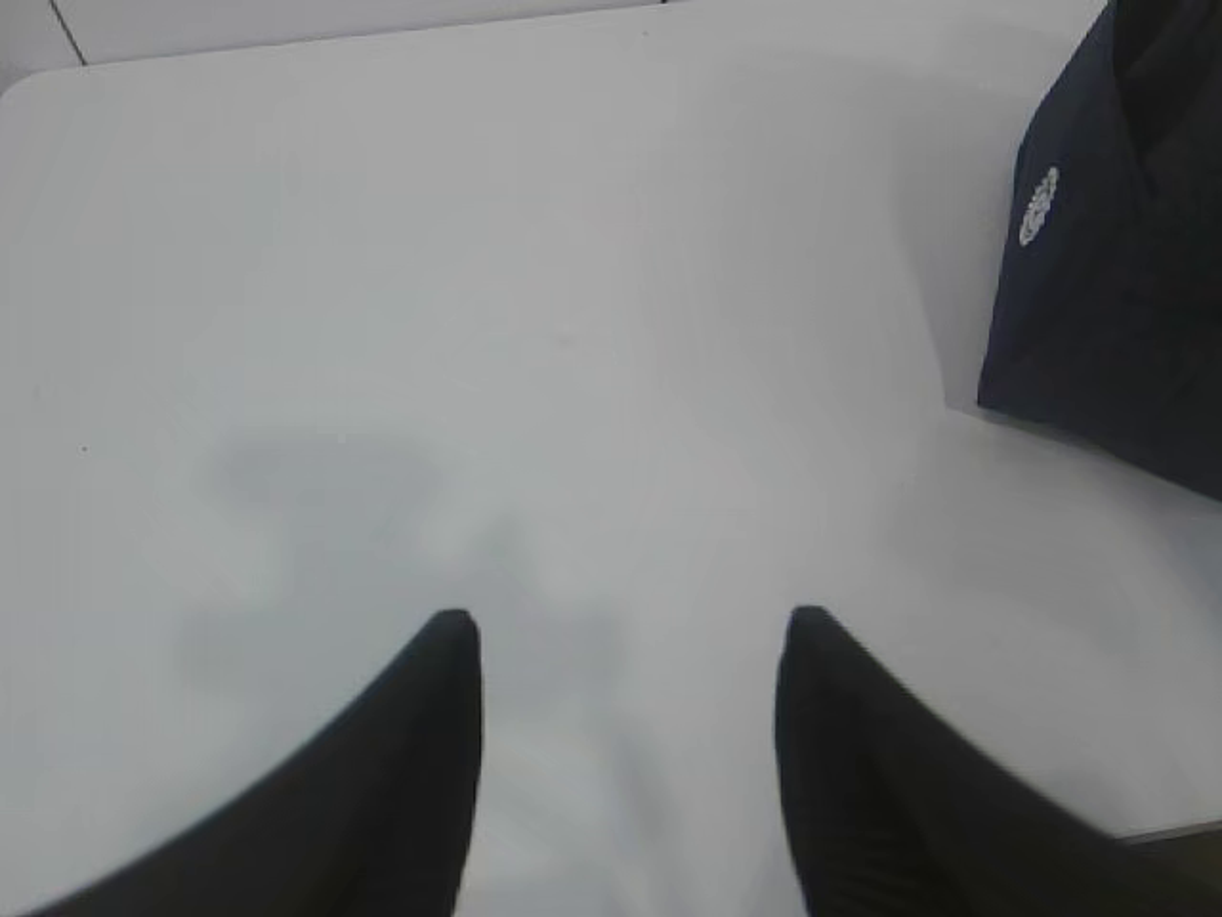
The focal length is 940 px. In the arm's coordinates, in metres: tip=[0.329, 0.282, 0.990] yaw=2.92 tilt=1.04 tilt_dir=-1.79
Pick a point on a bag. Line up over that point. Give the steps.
Bag: at (1116, 285)
Spot straight below the gripper: below the image
Error right in the image ≈ 0.176 m
Error up in the image ≈ 0.201 m
Image right, in the arm's axes = (cos(yaw), sin(yaw)) = (cos(2.92), sin(2.92)) = (-0.976, 0.220)
Image up, in the arm's axes = (-sin(yaw), cos(yaw)) = (-0.220, -0.976)
Move = error right × image right + error up × image up = 0.176 × (-0.976, 0.220) + 0.201 × (-0.220, -0.976) = (-0.216, -0.157) m
New position = tip + move = (0.329, 0.282) + (-0.216, -0.157) = (0.113, 0.125) m
Length of the move = √((-0.216)² + (-0.157)²) = 0.267 m
Already lined up (within 0.02 m)? 0.267 ≥ 0.02, so no
